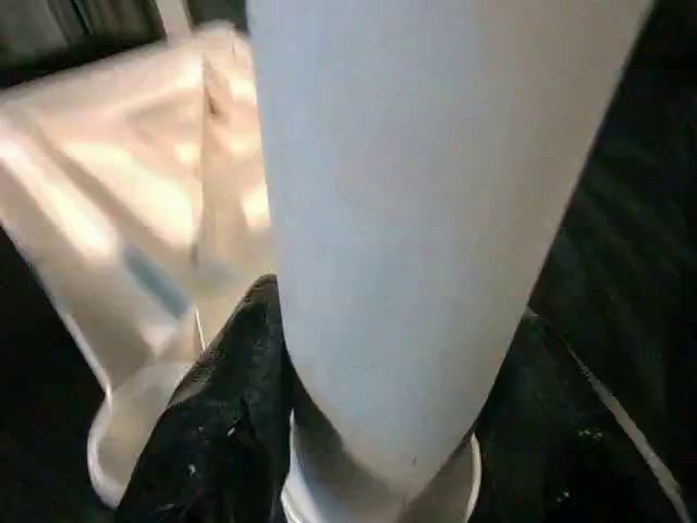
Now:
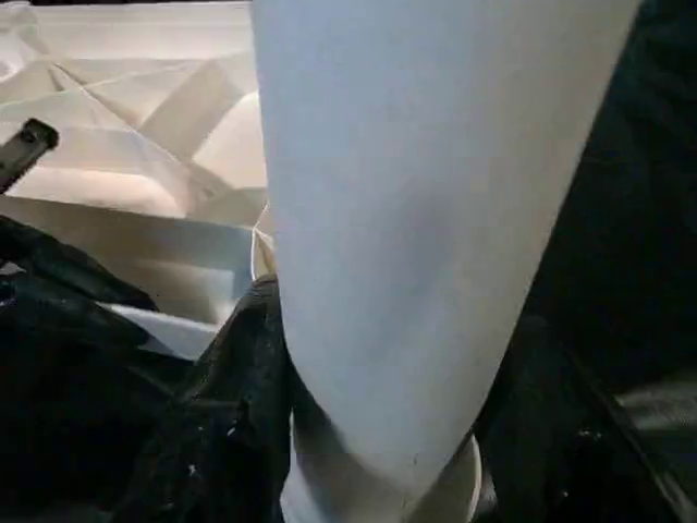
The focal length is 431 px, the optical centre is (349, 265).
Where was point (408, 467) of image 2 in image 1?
moved
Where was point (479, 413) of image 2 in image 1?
on the gripper
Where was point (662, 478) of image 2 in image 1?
on the gripper
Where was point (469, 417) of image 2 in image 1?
on the gripper
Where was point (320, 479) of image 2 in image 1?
on the gripper
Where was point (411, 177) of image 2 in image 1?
out of view
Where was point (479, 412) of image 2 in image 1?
on the gripper
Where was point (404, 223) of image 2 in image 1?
out of view
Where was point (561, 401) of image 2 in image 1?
on the gripper
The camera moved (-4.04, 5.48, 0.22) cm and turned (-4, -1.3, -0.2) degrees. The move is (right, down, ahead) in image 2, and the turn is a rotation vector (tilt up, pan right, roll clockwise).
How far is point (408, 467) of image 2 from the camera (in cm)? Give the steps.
In image 1: it moved, so can't triangulate
Estimated depth ≈ 7.6 cm
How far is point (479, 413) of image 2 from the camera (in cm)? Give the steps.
In image 1: it moves with the camera, so can't triangulate
Estimated depth ≈ 7.9 cm
